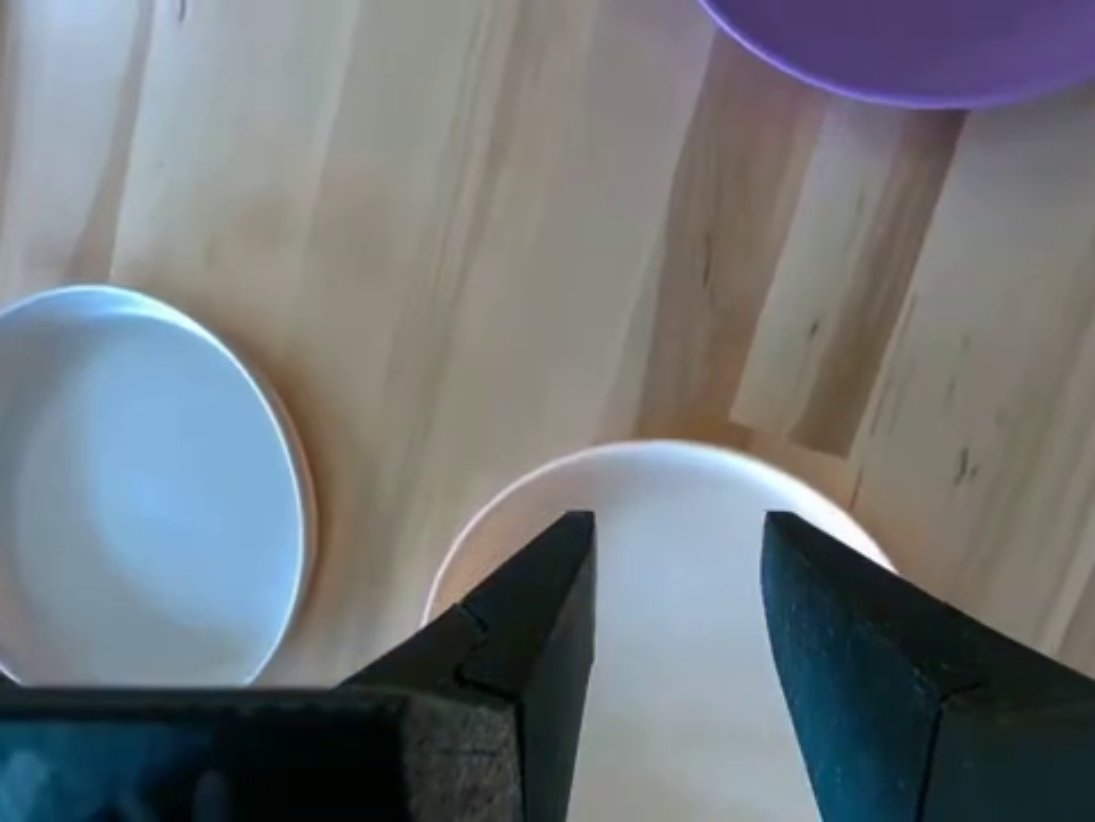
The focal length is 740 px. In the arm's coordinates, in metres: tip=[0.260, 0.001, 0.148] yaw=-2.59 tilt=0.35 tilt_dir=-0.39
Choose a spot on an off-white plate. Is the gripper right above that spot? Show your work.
Off-white plate: at (117, 489)
Spot straight below the gripper: (745, 441)
Offset right in the picture ≈ -0.272 m
Offset up in the picture ≈ -0.026 m
Picture right, in the arm's axes = (cos(yaw), sin(yaw)) = (cos(-2.59), sin(-2.59)) = (-0.852, -0.524)
Picture up, in the arm's axes = (-sin(yaw), cos(yaw)) = (0.524, -0.852)
Move = offset right · picture right + offset up · picture up = -0.272 · (-0.852, -0.524) + (-0.026) · (0.524, -0.852) = (0.218, 0.165) m
Goal = tip + move = (0.260, 0.001) + (0.218, 0.165) = (0.478, 0.166) m
Distance to move = √(0.218² + 0.165²) = 0.273 m
Lined up (within 0.02 m)? 0.273 ≥ 0.02, so no
